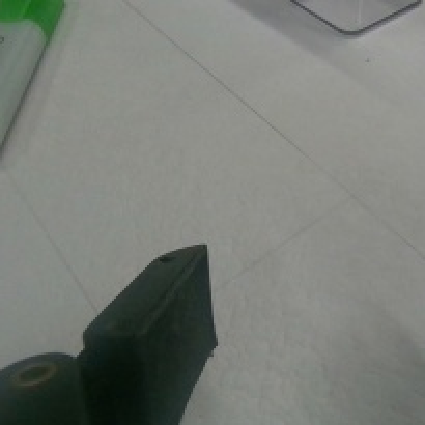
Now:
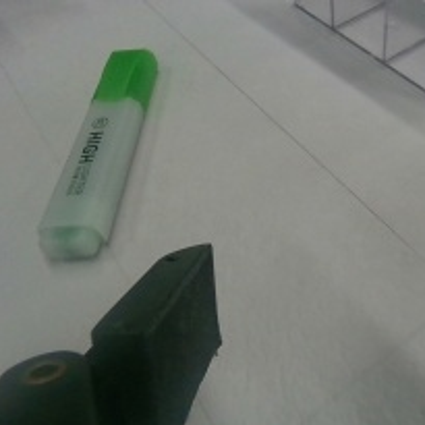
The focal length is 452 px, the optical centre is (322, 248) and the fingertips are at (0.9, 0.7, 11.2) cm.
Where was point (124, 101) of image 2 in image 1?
[22, 22]
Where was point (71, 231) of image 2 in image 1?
out of view
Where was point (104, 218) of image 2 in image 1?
out of view
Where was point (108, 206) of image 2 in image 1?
[0, 118]
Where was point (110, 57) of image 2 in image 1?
out of view
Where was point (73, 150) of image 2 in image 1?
out of view
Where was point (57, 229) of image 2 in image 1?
out of view
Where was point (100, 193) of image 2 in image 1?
out of view
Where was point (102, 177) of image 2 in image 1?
out of view
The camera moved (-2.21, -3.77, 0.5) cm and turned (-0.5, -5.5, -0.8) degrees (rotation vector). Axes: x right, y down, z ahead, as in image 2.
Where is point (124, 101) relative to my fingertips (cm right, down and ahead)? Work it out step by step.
Same point in image 1: (22, 22)
Lens distortion: small
Corrected for the turn = (22, 22) rotated by (0.5, 5.5, 0.8) degrees = (83, 26)
Shift in y = 26 - 101 = -75 px
Pixels from centre = 26 - 248 = -222 px
Depth = (focal length * move down - pixels from centre * move ahead) / shift = (452 * (-3.77) - (-222) * 0.5) / (-75) = (-1704.04 - (-111)) / (-75) = -1593.04 / (-75) = 21.2 cm
Right of the camera = (x - centre x) * depth / focal length = (124 - 322) * 21.2 / 452 = -9.3 cm
Down from the camera = (y - centre y) * depth / focal length = (101 - 248) * 21.2 / 452 = -6.9 cm
From the fingertips = (right, down, depth) - fingertips = (-9.3, -6.9, 21.2) - (0.9, 0.7, 11.2) = (-10.2, -7.6, 10.0) cm
If I closed now, would that point be between the fingertips? no
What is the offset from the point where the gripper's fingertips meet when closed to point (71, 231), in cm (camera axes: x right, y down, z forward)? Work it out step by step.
Same point in image 1: out of view, so can't triangulate
Estimated depth ~ 17.1 cm
Right of the camera = (x - centre x) * depth / focal length = (71 - 322) * 17.1 / 452 = -9.5 cm
Down from the camera = (y - centre y) * depth / focal length = (231 - 248) * 17.1 / 452 = -0.6 cm
From the fingertips = (right, down, depth) - fingertips = (-9.5, -0.6, 17.1) - (0.9, 0.7, 11.2) = (-10.4, -1.3, 5.9) cm
If I closed now, would that point be between the fingertips? no
